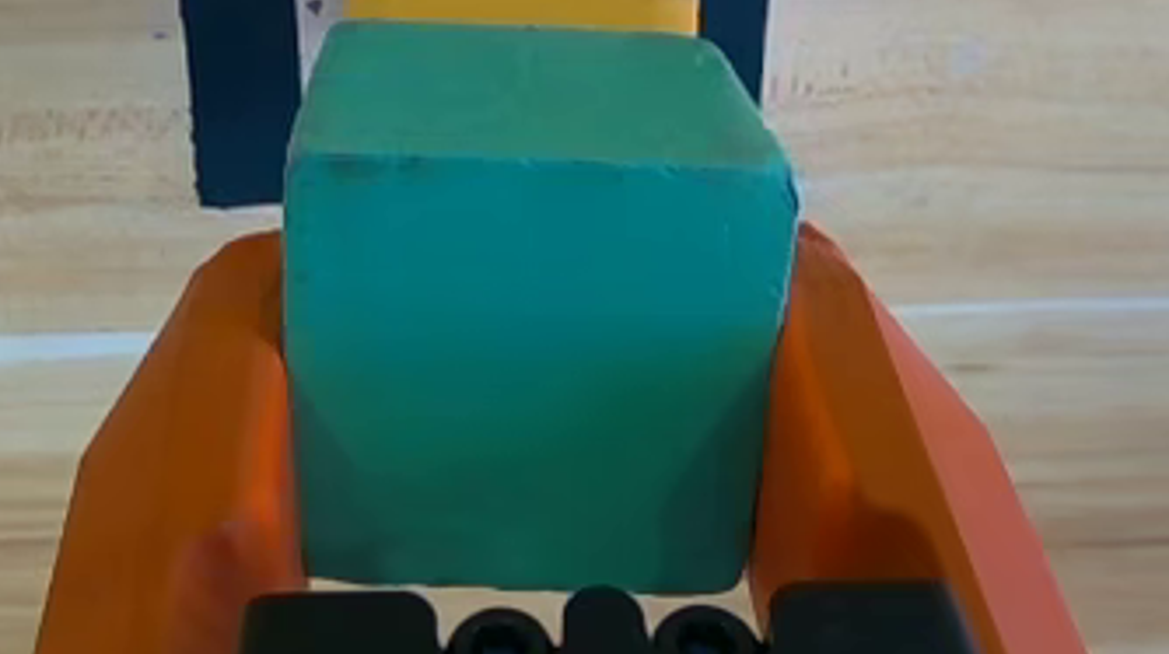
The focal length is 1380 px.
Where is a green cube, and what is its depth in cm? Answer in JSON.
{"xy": [540, 218], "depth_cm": 11.0}
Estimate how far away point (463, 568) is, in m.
0.121
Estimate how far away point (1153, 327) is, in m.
0.269
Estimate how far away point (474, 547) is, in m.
0.121
